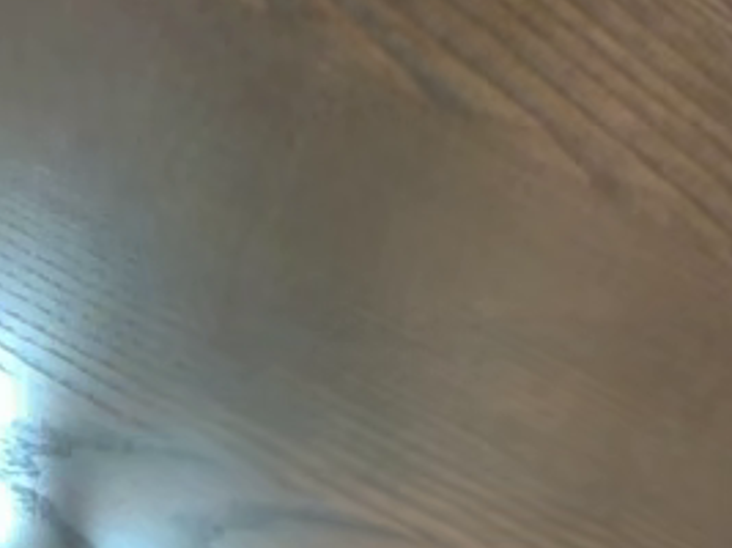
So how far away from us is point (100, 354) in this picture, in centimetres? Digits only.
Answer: 37.0
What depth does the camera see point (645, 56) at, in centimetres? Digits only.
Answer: 40.1
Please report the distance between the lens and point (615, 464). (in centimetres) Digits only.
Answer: 44.1
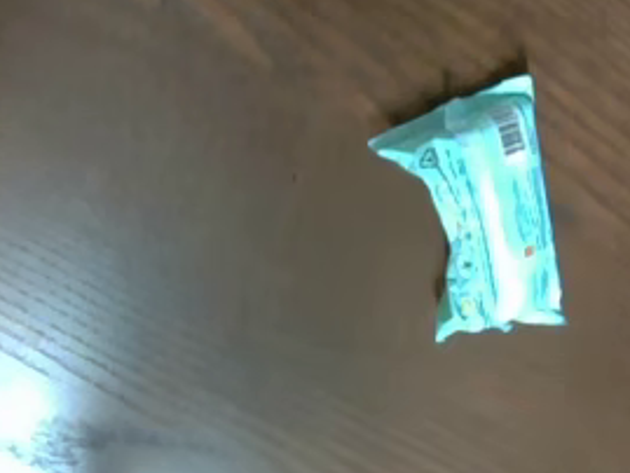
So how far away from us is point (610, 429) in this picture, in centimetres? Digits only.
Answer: 42.7
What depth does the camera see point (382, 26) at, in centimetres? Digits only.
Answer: 37.4
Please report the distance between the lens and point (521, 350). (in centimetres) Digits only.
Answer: 41.0
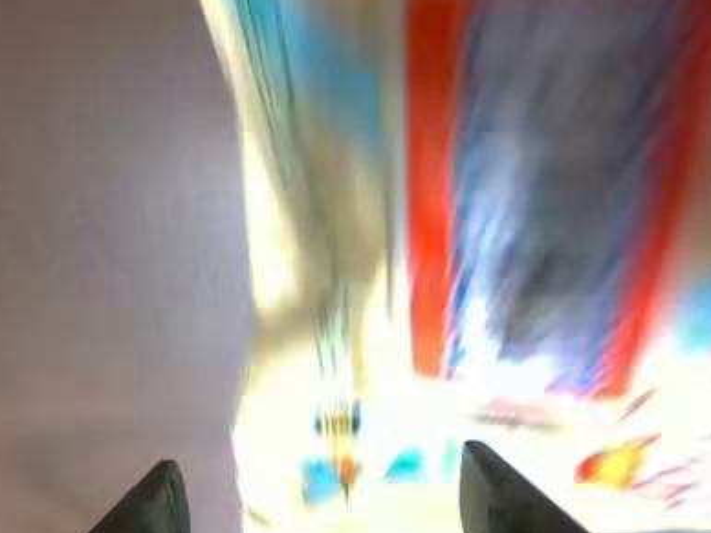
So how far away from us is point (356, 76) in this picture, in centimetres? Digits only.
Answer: 12.6
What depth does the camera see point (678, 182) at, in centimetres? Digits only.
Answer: 13.1
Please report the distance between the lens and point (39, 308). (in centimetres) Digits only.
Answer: 16.7
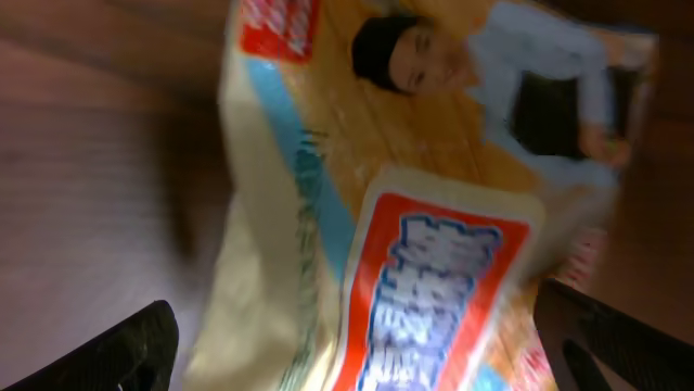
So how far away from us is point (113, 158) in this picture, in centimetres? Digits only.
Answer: 10.9
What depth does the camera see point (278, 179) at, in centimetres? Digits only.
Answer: 10.6
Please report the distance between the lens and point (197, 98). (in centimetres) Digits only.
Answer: 11.0
